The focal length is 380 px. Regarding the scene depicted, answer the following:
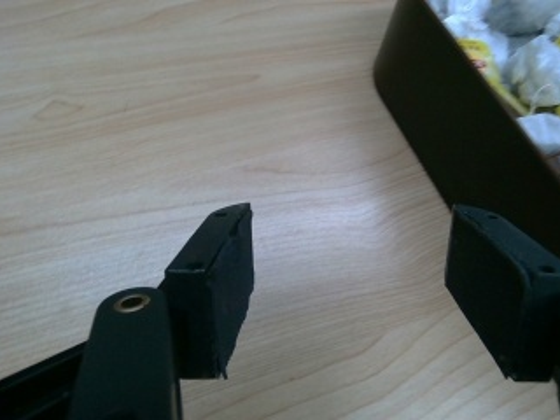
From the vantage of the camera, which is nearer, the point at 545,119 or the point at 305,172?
the point at 545,119

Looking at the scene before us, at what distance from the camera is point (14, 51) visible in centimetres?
20.8

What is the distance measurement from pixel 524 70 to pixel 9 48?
10.22 inches

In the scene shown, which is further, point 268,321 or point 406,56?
point 406,56

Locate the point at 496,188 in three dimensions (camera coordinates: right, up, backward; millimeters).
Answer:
(92, 9, -154)

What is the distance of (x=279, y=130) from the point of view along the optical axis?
7.93 inches

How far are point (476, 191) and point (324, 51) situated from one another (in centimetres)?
12.6

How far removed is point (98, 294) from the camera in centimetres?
15.9

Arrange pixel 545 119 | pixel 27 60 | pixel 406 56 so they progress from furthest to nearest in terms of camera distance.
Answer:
pixel 27 60, pixel 406 56, pixel 545 119

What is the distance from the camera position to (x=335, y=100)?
0.702 feet

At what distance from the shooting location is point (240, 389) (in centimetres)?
14.7

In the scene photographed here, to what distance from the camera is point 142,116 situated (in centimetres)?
19.8

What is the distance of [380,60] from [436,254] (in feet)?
0.368

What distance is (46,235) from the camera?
0.551 ft

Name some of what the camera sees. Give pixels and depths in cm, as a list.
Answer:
- tray wall (469,132): 15.9 cm

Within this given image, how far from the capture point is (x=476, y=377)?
0.154 meters

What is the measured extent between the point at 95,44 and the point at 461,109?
193mm

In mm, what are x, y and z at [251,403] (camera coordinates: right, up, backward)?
(-11, -74, -145)
